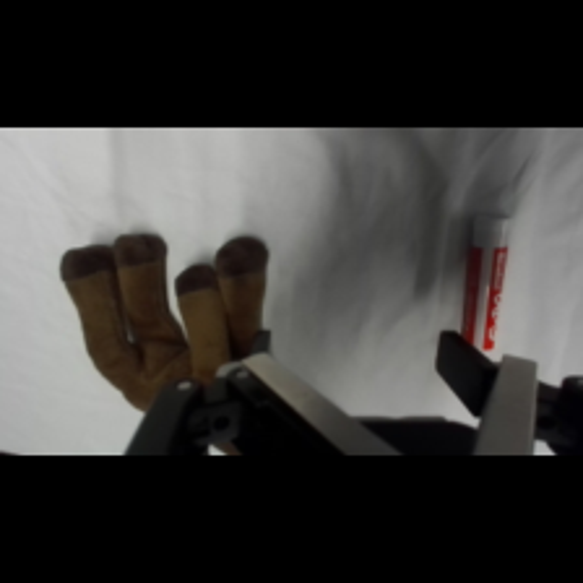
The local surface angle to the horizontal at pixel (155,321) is 39°.
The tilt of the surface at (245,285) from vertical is 70°.
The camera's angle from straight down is 19°.
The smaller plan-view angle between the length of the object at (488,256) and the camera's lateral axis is 85°.
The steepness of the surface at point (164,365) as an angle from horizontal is 52°.
